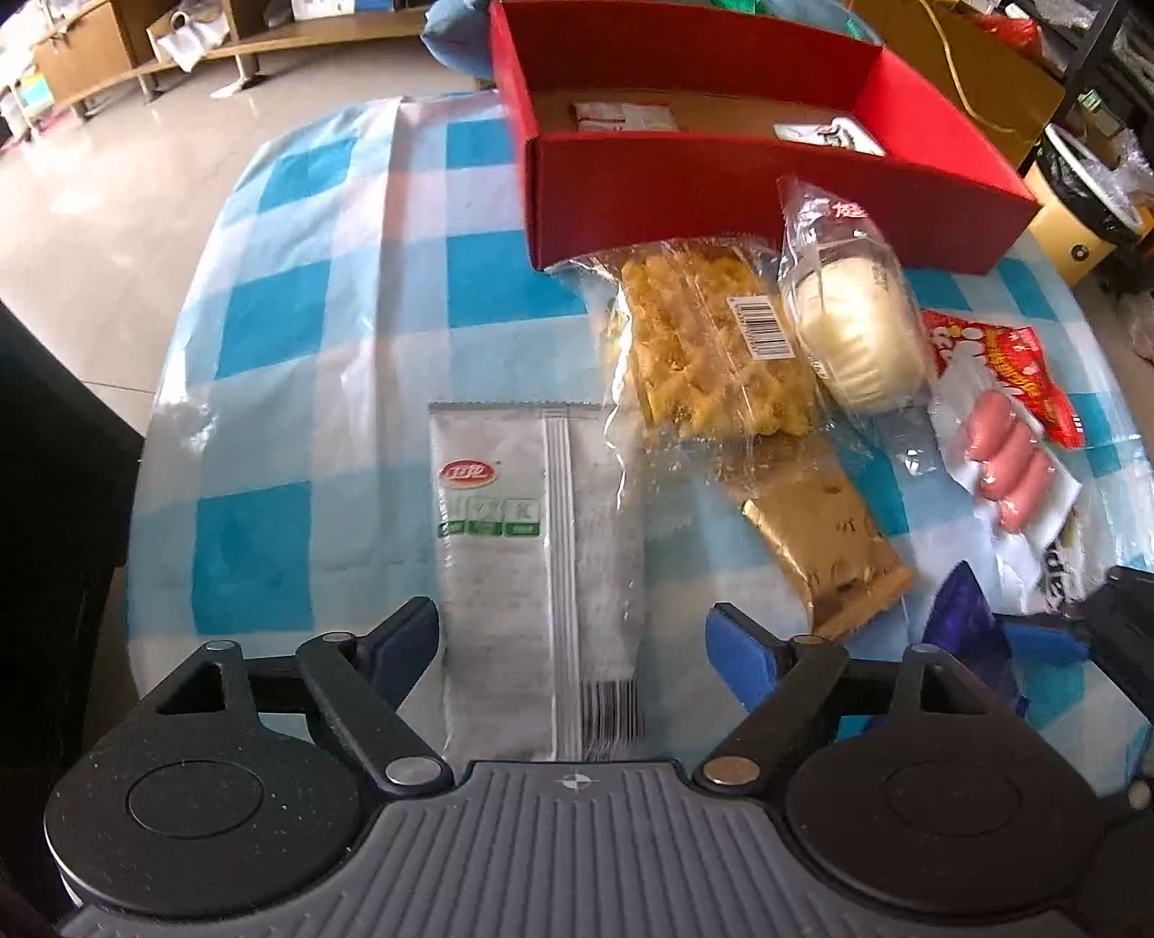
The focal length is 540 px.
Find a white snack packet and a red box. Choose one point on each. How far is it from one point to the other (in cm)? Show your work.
White snack packet: at (539, 499), depth ≈ 16.1 cm
Red box: at (730, 76), depth ≈ 27.3 cm
Gap across the image ≈ 30.0 cm
Depth gap = 27.3 - 16.1 = 11.2 cm
Straight-line distance = √(gap across the image² + depth gap²) = √(30.0² + 11.2²) = 32.0 cm
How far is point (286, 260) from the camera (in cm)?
21.2
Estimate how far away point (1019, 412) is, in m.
0.173
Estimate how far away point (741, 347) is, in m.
0.168
